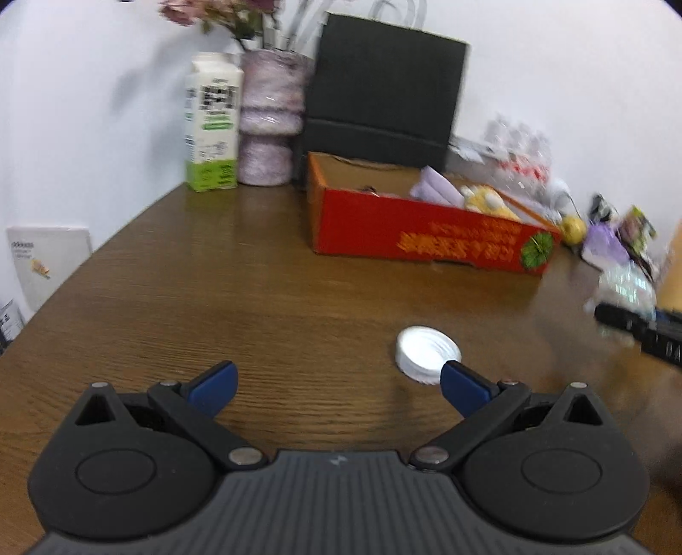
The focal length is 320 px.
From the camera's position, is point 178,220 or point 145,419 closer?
point 145,419

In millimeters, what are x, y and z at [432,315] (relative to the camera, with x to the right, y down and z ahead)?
(80, 26, 267)

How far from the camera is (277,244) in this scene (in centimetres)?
34.2

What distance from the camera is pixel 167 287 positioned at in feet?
0.80

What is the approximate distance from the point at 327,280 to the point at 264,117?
0.34 metres

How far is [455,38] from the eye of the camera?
1.613 feet

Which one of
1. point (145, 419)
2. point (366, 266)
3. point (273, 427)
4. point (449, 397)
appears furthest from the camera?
point (366, 266)

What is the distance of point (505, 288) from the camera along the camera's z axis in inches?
13.17

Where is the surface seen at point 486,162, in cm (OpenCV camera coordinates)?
(27.7, -23.1, 52.5)

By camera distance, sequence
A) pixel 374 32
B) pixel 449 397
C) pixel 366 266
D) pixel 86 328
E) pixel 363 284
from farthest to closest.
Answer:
pixel 374 32, pixel 366 266, pixel 363 284, pixel 86 328, pixel 449 397

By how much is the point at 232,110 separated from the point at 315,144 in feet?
0.50

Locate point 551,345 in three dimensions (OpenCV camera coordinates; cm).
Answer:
(20.2, 5.8, 25.1)

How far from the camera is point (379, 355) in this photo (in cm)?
21.6

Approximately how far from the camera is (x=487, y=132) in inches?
23.75

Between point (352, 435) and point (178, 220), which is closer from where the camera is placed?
point (352, 435)

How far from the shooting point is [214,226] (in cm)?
36.4

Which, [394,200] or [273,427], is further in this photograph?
[394,200]

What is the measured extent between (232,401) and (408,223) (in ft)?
0.80

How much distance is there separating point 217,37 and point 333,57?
27.3 cm

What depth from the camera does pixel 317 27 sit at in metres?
0.47

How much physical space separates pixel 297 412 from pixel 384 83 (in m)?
0.51

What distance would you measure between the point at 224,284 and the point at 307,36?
1.760ft

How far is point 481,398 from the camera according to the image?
0.10m
